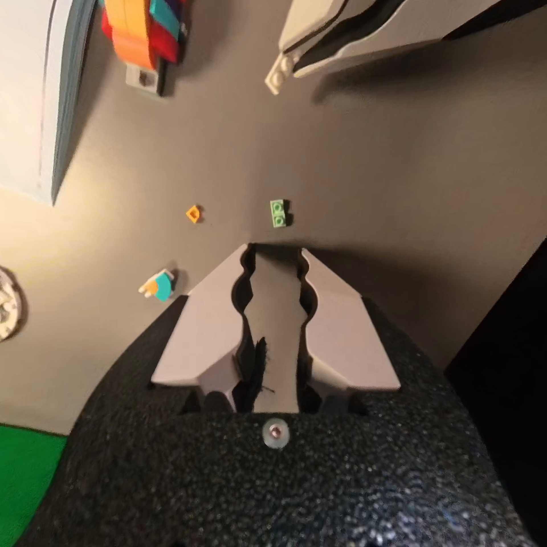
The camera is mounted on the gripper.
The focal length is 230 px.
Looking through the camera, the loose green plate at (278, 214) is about 147 mm away.
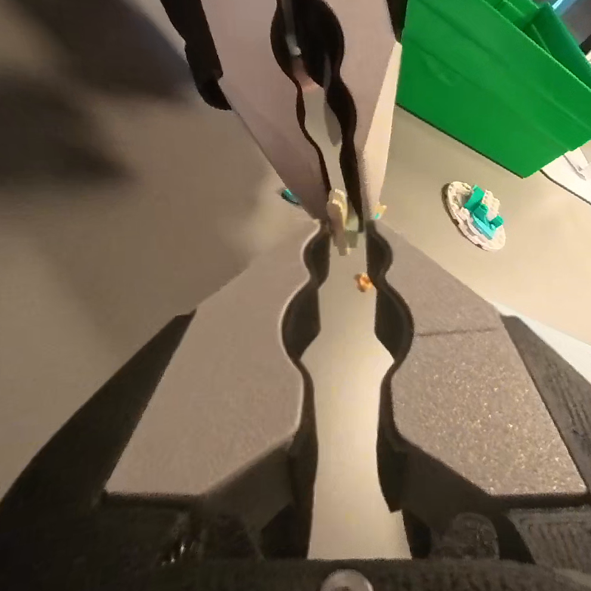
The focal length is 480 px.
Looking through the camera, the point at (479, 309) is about 94 mm away.
